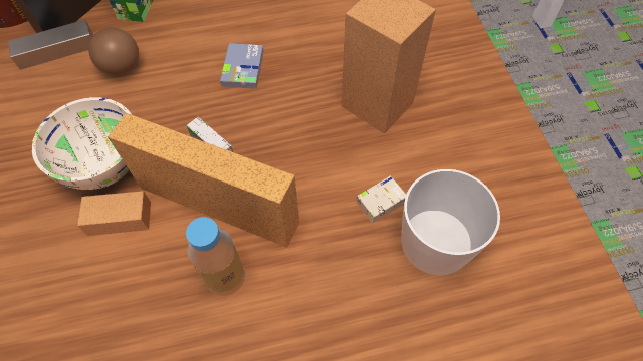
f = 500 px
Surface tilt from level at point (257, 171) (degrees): 0
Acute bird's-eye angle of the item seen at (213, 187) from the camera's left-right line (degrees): 23
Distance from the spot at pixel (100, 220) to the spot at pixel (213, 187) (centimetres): 16
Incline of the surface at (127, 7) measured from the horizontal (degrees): 90
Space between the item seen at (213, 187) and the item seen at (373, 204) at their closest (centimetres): 8
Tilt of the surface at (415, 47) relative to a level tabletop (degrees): 90
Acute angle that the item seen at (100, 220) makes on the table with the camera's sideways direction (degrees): 6
